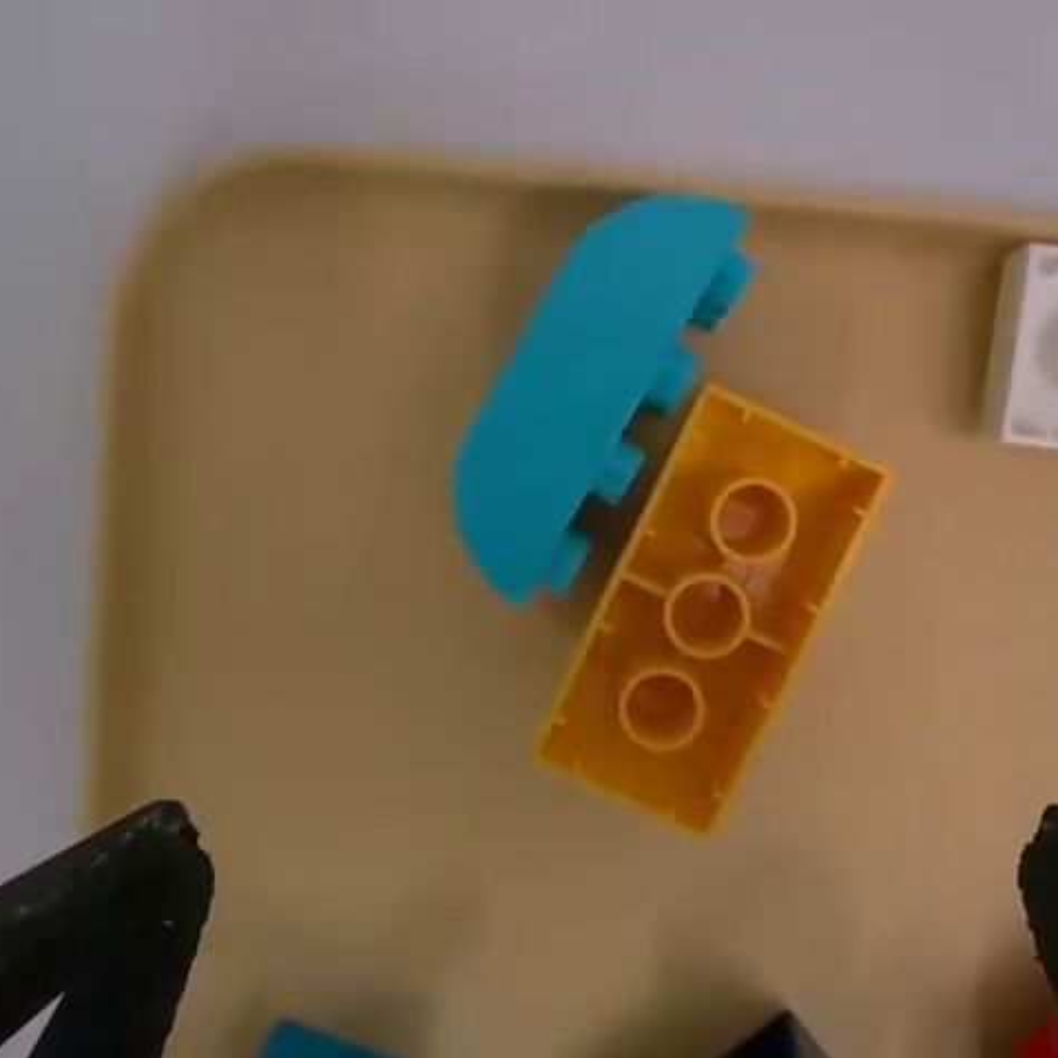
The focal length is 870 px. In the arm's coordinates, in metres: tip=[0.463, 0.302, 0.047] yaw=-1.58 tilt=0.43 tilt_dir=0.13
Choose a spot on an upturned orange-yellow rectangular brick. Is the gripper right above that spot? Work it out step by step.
Upturned orange-yellow rectangular brick: at (709, 618)
Spot straight below the gripper: (627, 747)
Offset right in the image ≈ 0.013 m
Offset up in the image ≈ 0.021 m
Image right, in the arm's axes = (cos(yaw), sin(yaw)) = (cos(-1.58), sin(-1.58)) = (-0.009, -1.000)
Image up, in the arm's axes = (-sin(yaw), cos(yaw)) = (1.000, -0.009)
Move = offset right · image right + offset up · image up = 0.013 · (-0.009, -1.000) + 0.021 · (1.000, -0.009) = (0.021, -0.013) m
Goal = tip + move = (0.463, 0.302) + (0.021, -0.013) = (0.484, 0.289) m
Length of the move = √(0.021² + (-0.013)²) = 0.025 m
Lined up (within 0.02 m)? 0.025 ≥ 0.02, so no
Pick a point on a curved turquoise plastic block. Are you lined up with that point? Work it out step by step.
Curved turquoise plastic block: at (576, 399)
Spot straight below the gripper: (627, 747)
Offset right in the image ≈ -0.006 m
Offset up in the image ≈ 0.054 m
Image right, in the arm's axes = (cos(yaw), sin(yaw)) = (cos(-1.58), sin(-1.58)) = (-0.009, -1.000)
Image up, in the arm's axes = (-sin(yaw), cos(yaw)) = (1.000, -0.009)
Move = offset right · image right + offset up · image up = -0.006 · (-0.009, -1.000) + 0.054 · (1.000, -0.009) = (0.054, 0.006) m
Goal = tip + move = (0.463, 0.302) + (0.054, 0.006) = (0.517, 0.308) m
Length of the move = √(0.054² + 0.006²) = 0.054 m
Lined up (within 0.02 m)? 0.054 ≥ 0.02, so no
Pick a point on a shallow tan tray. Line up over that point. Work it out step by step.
Shallow tan tray: at (324, 576)
Spot straight below the gripper: (627, 747)
Offset right in the image ≈ -0.056 m
Offset up in the image ≈ 0.026 m
Image right, in the arm's axes = (cos(yaw), sin(yaw)) = (cos(-1.58), sin(-1.58)) = (-0.009, -1.000)
Image up, in the arm's axes = (-sin(yaw), cos(yaw)) = (1.000, -0.009)
Move = offset right · image right + offset up · image up = -0.056 · (-0.009, -1.000) + 0.026 · (1.000, -0.009) = (0.027, 0.056) m
Goal = tip + move = (0.463, 0.302) + (0.027, 0.056) = (0.490, 0.358) m
Length of the move = √(0.027² + 0.056²) = 0.062 m
Lined up to begin with (within 0.02 m)? 0.062 ≥ 0.02, so no
